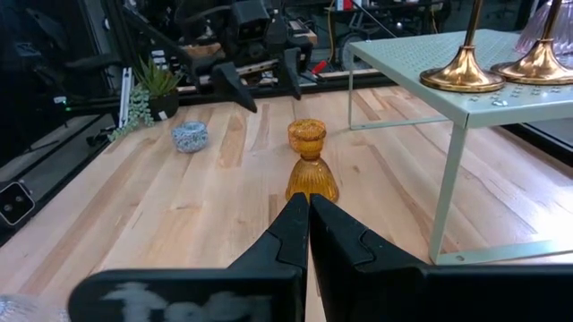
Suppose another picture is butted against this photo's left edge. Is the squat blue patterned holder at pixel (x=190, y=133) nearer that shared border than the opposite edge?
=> yes
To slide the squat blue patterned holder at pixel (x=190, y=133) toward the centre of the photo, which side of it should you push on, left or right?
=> left
